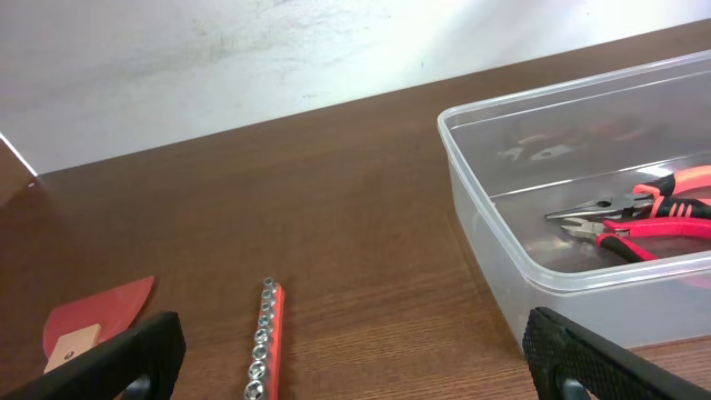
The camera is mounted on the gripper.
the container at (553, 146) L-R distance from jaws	7.0 inches to the right
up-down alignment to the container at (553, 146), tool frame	1.0 inches down
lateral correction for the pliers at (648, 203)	9.2 inches to the right
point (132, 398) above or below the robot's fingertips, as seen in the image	below
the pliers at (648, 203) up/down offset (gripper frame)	2.2 inches down
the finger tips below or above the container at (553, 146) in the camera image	below
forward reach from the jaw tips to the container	9.4 inches
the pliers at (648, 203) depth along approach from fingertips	7.3 inches
